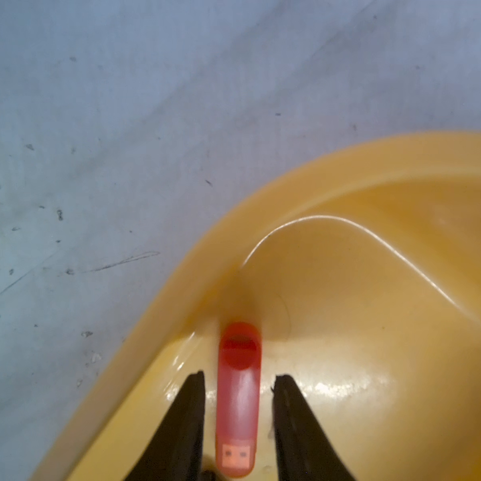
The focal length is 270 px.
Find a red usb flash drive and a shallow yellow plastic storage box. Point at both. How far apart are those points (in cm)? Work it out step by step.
Red usb flash drive: pixel (239, 343), depth ≈ 10.1 cm
Shallow yellow plastic storage box: pixel (426, 267), depth ≈ 10.3 cm
Difference in the image plane ≈ 7.6 cm
Depth difference = 10.3 - 10.1 = 0.2 cm
Straight-line distance = √(difference in the image plane² + depth difference²) = √(7.6² + 0.2²) = 7.6 cm
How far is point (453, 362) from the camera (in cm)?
11.1
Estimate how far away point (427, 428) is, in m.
0.118
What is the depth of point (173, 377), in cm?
11.5
